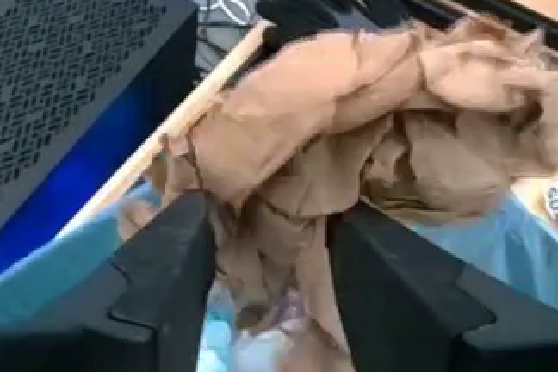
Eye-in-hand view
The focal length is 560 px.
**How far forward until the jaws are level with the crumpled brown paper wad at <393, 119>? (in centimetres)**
0.7 cm

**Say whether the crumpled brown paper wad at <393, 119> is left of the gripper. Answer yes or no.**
no

